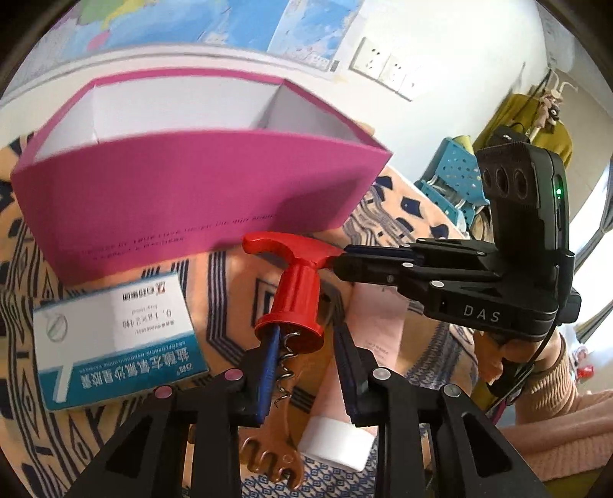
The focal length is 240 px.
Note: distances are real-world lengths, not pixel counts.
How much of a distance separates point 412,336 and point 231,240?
184mm

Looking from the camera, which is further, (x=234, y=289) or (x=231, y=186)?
(x=234, y=289)

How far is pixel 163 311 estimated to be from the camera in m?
0.117

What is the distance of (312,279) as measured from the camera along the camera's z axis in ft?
0.451

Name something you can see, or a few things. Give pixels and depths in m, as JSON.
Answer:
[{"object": "red corkscrew", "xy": [297, 295], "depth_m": 0.125}, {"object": "blue-and-white medicine box", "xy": [115, 337], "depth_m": 0.095}, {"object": "white cap", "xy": [337, 443], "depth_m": 0.096}, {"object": "pink box", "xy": [199, 199], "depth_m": 0.134}]

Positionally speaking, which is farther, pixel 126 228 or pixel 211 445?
pixel 126 228

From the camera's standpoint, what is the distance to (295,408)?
0.129m

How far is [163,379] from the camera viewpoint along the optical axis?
0.098 metres

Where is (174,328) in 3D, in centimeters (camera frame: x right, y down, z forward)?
(-7.5, 3.4, 11.5)

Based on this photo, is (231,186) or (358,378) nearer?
(358,378)

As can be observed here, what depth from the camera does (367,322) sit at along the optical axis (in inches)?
6.60

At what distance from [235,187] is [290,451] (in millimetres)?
164

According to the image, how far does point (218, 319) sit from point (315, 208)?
0.127 metres

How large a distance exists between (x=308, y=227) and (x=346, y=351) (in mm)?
158

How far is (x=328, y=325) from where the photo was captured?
17.9 cm

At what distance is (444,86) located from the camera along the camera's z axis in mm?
461

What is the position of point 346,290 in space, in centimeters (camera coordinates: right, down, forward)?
(3.5, 2.0, 21.0)

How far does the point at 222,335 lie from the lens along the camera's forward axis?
0.144 metres
